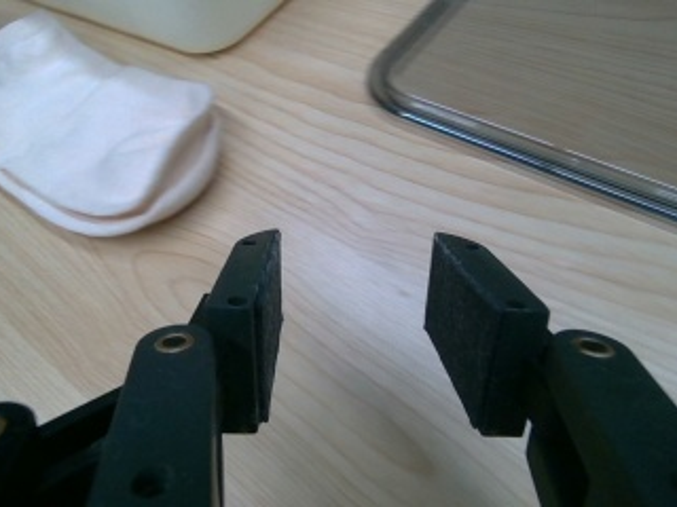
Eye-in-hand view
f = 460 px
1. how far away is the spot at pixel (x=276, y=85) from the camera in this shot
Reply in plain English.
Relative to the camera, the spot at pixel (x=276, y=85) sits at a depth of 21.6 cm.
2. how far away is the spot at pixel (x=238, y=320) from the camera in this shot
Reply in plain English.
Relative to the camera, the spot at pixel (x=238, y=320) sits at a depth of 7.1 cm.
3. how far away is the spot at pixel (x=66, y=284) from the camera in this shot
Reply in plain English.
Relative to the camera, the spot at pixel (x=66, y=284) sits at a depth of 16.7 cm.
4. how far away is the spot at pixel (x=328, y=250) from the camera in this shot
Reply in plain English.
Relative to the camera, the spot at pixel (x=328, y=250) sits at a depth of 16.3 cm.
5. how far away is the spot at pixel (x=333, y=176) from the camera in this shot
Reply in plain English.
Relative to the camera, the spot at pixel (x=333, y=176) sits at a depth of 18.2 cm.
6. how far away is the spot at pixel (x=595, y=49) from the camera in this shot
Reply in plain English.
Relative to the camera, the spot at pixel (x=595, y=49) sits at a depth of 20.5 cm.
